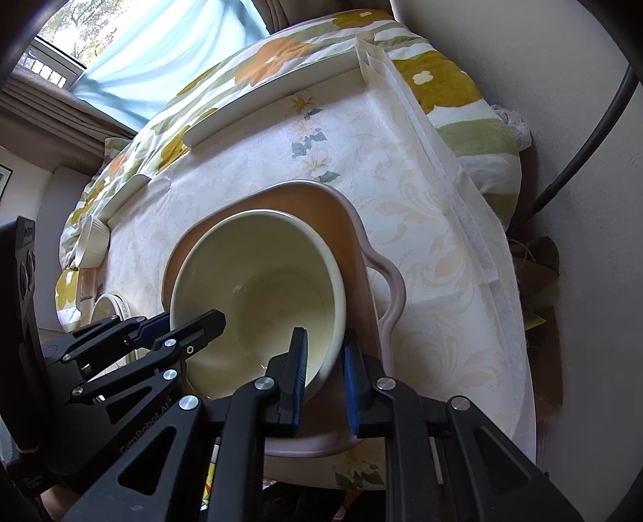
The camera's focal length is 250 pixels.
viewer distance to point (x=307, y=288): 15.1 centimeters.
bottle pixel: Not in view.
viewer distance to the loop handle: 9.8 centimeters.
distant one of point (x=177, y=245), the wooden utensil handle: Not found.
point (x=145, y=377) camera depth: 8.5 centimeters.
